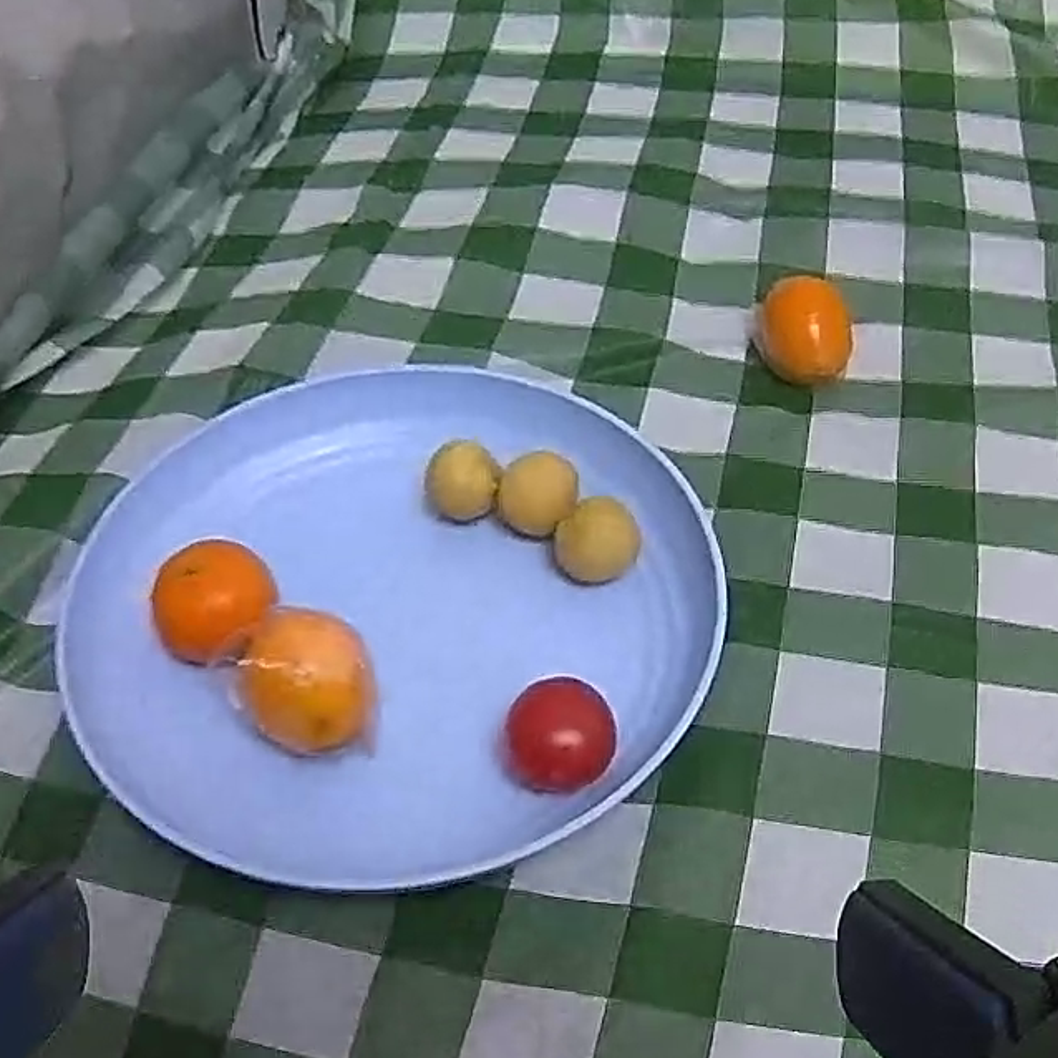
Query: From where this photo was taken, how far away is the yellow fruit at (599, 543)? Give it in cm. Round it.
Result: Roughly 38 cm
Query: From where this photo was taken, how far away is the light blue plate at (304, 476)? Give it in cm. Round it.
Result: Roughly 42 cm
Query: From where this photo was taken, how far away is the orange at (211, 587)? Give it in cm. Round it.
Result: Roughly 36 cm
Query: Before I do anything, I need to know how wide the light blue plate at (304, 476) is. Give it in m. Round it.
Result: Roughly 0.20 m
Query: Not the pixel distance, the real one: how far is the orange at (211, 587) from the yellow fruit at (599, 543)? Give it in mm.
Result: Roughly 117 mm
